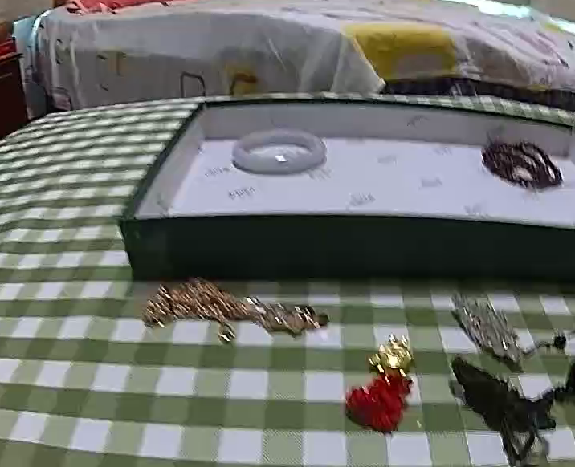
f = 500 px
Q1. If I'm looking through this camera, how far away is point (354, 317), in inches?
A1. 8.4 in

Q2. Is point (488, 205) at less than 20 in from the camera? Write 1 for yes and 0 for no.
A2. 1

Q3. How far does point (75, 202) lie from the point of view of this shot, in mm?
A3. 331 mm

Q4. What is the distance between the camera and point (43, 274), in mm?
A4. 255 mm

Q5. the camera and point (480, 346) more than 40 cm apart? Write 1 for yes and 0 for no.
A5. 0

